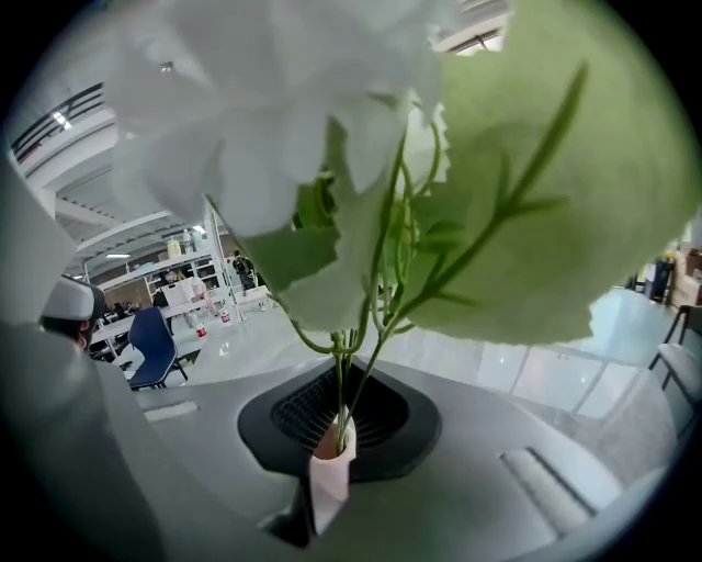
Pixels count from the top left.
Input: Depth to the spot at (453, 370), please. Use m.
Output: It's 0.243 meters away.
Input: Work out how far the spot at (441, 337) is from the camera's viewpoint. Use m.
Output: Roughly 0.336 meters.
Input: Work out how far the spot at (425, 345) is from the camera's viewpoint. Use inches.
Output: About 12.9 inches from the camera.
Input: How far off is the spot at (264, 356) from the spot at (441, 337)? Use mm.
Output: Around 442 millimeters, point to point.
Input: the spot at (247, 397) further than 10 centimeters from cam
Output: Yes.
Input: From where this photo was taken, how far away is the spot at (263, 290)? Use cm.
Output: I'd say 252.7 centimeters.
